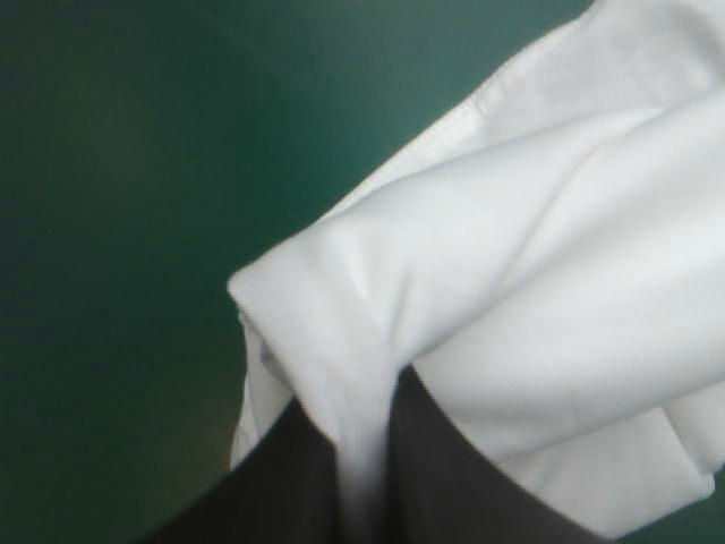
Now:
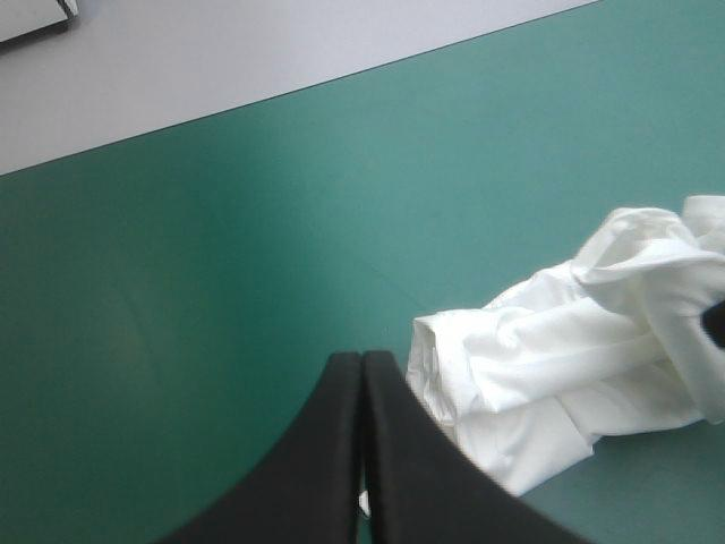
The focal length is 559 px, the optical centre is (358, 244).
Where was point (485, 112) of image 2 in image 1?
out of view
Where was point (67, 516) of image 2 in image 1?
out of view
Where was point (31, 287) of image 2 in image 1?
out of view
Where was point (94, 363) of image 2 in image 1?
out of view
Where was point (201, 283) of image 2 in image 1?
out of view
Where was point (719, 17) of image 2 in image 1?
out of view
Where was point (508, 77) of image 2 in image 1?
out of view
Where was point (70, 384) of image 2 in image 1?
out of view
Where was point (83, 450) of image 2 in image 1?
out of view
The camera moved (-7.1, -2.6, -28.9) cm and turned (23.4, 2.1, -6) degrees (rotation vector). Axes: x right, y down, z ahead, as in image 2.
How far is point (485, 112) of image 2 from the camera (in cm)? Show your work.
Match in image 1: out of view, so can't triangulate
Depth by eye ~ 58.0 cm
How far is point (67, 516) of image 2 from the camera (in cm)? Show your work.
Match in image 1: out of view, so can't triangulate
Depth by eye ~ 43.2 cm
